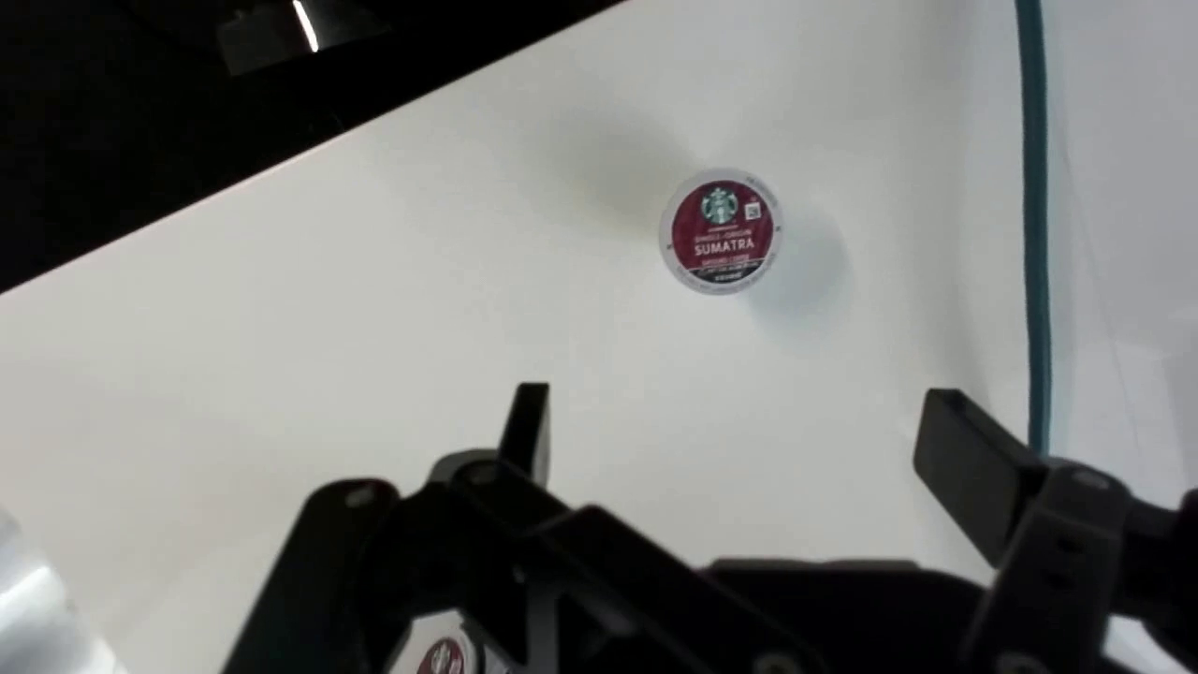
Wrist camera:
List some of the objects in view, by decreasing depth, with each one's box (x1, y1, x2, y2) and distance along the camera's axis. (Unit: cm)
- shiny metal object: [0, 511, 125, 674], 38.1 cm
- teal cord: [1015, 0, 1052, 456], 29.3 cm

